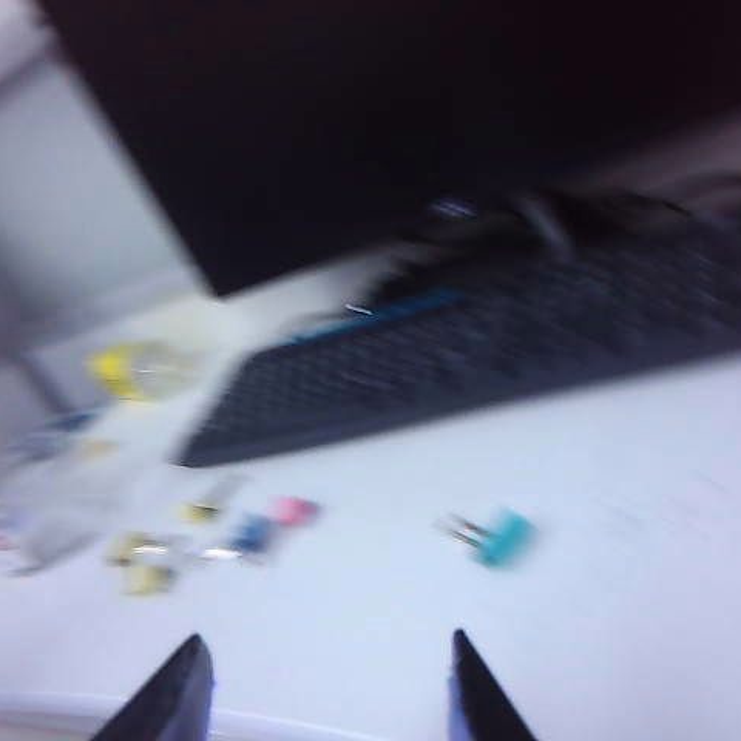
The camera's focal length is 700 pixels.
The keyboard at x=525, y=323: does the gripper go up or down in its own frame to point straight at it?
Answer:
Down.
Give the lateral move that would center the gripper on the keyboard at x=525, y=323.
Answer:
8.4 cm right.
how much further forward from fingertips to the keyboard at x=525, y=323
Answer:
Approx. 34.4 cm.
